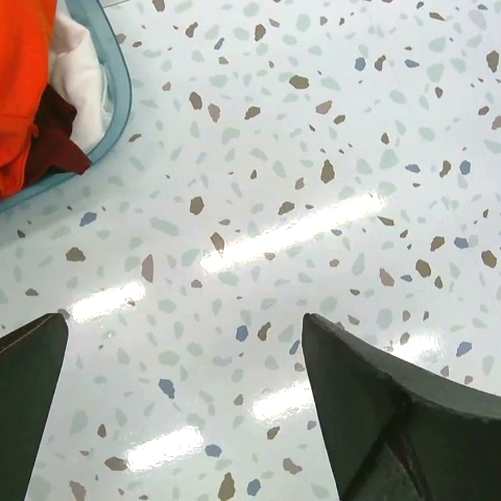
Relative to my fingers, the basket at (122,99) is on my left.
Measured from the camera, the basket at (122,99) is thirty-four centimetres away.
